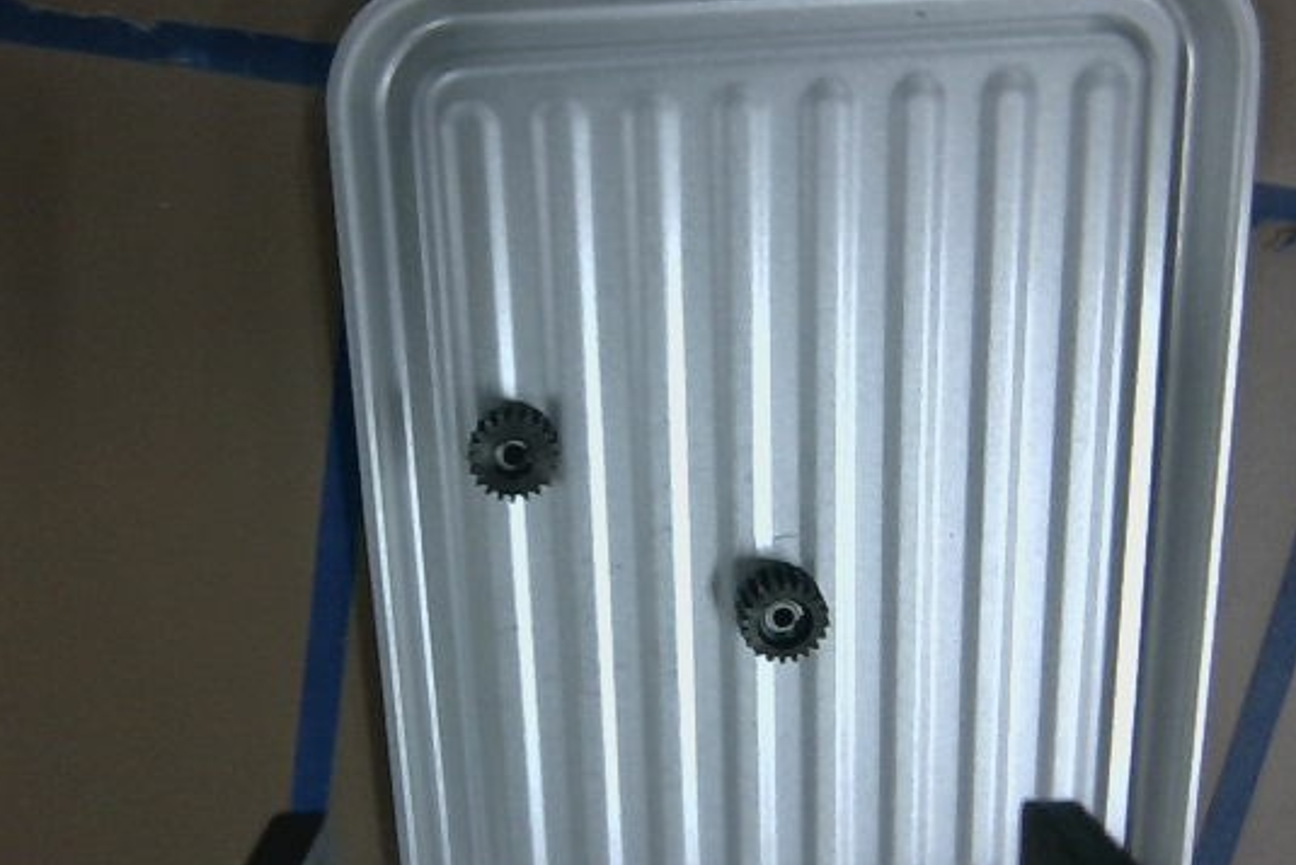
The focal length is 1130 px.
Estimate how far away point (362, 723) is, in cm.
29.0
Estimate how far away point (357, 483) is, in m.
0.276
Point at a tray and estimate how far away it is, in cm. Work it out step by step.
Pixel: (383, 136)
Endpoints: (362, 470), (1229, 470)
Span in the image = 1229 - 362 = 867 px
Actual span ≈ 20.3 cm
Distance = focal length × actual span / span in the image = 1130 × 20.3 / 867 = 26.5 cm
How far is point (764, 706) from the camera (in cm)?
28.6
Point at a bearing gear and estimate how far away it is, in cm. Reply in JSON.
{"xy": [776, 611], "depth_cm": 27.3}
